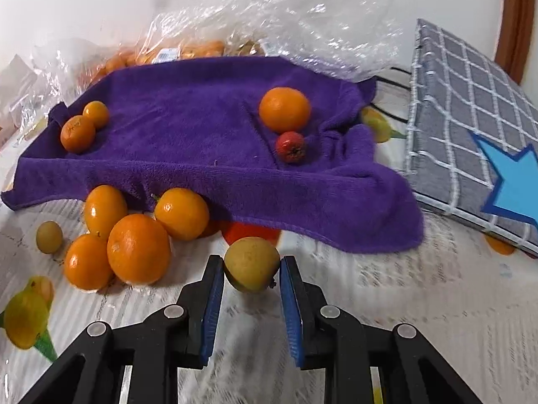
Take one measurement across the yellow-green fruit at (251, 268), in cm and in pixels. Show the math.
Real size ≈ 2.7 cm
Edge pixels: (251, 236), (251, 292)
Apparent size = 292 − 236 = 56 px
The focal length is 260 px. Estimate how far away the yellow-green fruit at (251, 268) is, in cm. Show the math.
Depth = focal length × real size ÷ apparent size = 260 × 2.7 ÷ 56 = 12.5 cm
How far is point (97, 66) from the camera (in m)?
0.356
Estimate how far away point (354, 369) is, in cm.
5.2
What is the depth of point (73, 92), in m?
0.335
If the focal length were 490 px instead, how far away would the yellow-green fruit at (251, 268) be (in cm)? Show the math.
Depth = focal length × real size ÷ apparent size = 490 × 2.7 ÷ 56 = 23.6 cm
